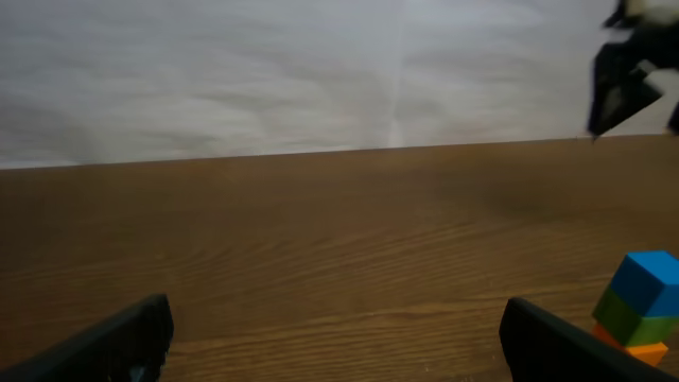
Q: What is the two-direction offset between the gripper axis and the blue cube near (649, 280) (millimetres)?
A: 182 mm to the right and 63 mm down
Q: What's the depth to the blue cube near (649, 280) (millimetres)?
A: 202 mm
